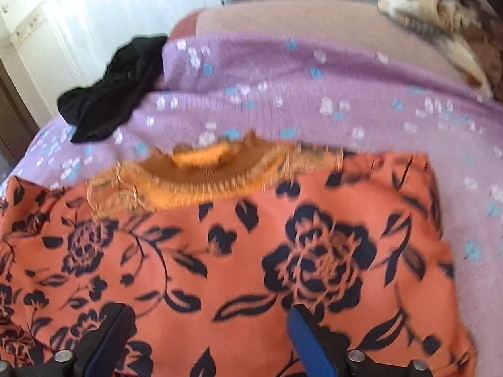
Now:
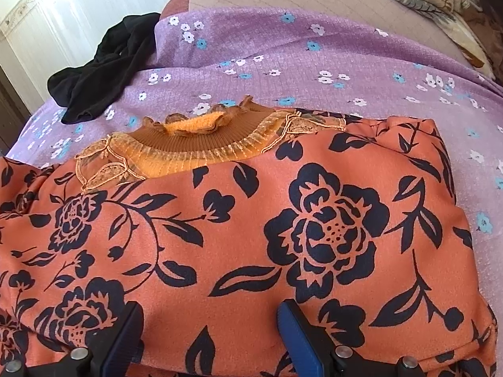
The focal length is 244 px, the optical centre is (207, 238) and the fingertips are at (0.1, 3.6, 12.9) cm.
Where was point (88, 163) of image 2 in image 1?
[99, 190]
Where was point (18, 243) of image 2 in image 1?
[31, 263]
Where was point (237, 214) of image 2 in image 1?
[238, 248]
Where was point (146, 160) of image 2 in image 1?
[155, 191]
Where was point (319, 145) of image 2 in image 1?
[316, 184]
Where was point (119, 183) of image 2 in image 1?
[130, 213]
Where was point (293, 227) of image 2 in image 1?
[288, 261]
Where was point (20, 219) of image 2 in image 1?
[33, 239]
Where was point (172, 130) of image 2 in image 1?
[179, 162]
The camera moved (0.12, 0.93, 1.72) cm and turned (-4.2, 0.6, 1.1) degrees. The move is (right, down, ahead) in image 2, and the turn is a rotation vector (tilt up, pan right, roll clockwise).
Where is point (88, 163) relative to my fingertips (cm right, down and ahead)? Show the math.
In image 1: (99, 190)
Lens distortion: too large to triangulate
Estimated depth ≈ 23.1 cm
Right of the camera ≈ -12.7 cm
Down from the camera ≈ -8.0 cm
Offset = (right, down, depth) - fingertips = (-12.7, -8.0, 23.1) - (0.1, 3.6, 12.9) = (-12.8, -11.6, 10.2) cm
Would closing now pinch that exact spot? no
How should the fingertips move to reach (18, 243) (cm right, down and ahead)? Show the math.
In image 1: (31, 263)
Lens distortion: too large to triangulate
Estimated depth ≈ 18.8 cm
Right of the camera ≈ -18.7 cm
Down from the camera ≈ 0.6 cm
Offset = (right, down, depth) - fingertips = (-18.7, 0.6, 18.8) - (0.1, 3.6, 12.9) = (-18.8, -3.0, 5.9) cm
Would closing now pinch that exact spot? no
